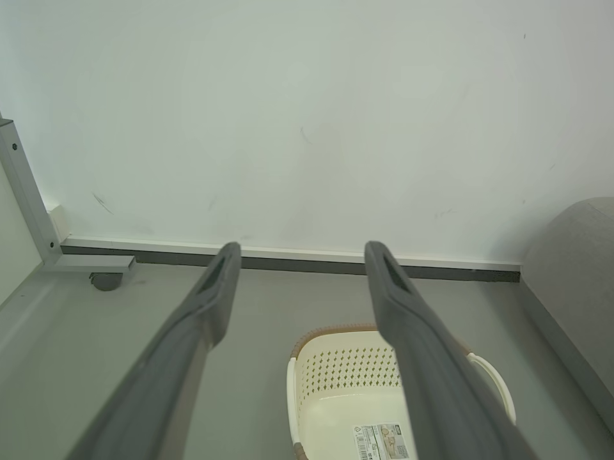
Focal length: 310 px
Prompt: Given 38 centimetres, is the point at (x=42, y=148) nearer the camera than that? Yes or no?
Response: no

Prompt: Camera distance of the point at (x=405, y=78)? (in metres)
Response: 0.61 metres

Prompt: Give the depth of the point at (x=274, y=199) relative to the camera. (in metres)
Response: 0.74 metres

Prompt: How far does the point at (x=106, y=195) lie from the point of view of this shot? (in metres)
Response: 0.71 metres

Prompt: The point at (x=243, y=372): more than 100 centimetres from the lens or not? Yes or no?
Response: no

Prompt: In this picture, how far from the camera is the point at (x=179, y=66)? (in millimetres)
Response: 574 millimetres

